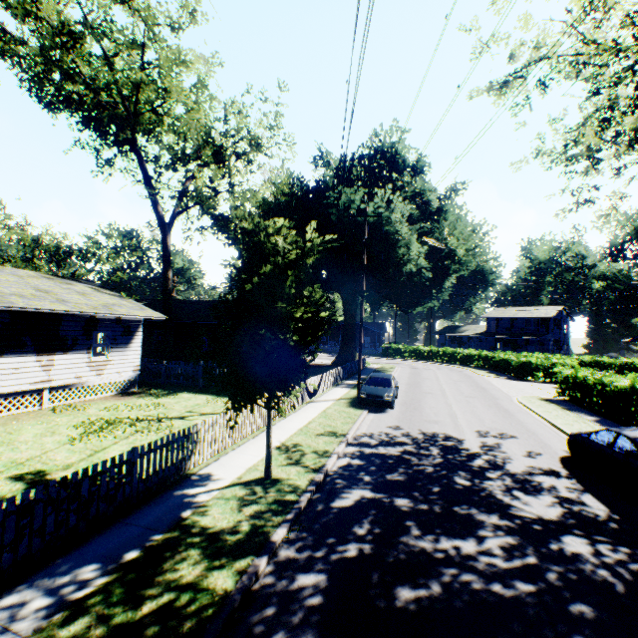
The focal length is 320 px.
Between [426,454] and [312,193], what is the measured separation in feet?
112

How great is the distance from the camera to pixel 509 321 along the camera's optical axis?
56781 mm

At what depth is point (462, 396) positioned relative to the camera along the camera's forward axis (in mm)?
22156

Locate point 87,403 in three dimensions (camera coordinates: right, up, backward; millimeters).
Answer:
(-11580, -4208, -15938)

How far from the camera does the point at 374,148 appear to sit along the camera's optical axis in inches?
1455

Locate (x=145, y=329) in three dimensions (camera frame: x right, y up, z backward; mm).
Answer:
(-15311, -921, -28078)

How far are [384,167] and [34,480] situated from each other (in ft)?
130

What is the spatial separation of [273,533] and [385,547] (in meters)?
2.17

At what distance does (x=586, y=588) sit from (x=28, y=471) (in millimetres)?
12716

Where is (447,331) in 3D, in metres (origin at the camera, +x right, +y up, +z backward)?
(26.83, -2.61, -66.81)

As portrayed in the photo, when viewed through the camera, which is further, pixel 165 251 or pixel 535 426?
pixel 165 251

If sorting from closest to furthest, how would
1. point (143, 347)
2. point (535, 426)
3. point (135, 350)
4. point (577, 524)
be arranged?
point (577, 524)
point (535, 426)
point (135, 350)
point (143, 347)

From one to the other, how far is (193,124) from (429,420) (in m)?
21.6

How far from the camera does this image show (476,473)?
9680 millimetres

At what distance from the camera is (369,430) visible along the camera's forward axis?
1355 cm

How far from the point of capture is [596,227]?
73250 millimetres

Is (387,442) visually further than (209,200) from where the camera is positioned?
No

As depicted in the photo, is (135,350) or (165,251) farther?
(165,251)

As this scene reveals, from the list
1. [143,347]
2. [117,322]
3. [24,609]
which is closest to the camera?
[24,609]

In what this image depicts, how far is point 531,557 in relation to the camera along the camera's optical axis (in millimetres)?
6004

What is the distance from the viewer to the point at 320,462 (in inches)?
384

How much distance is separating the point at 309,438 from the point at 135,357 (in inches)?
516

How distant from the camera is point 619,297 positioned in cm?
7538
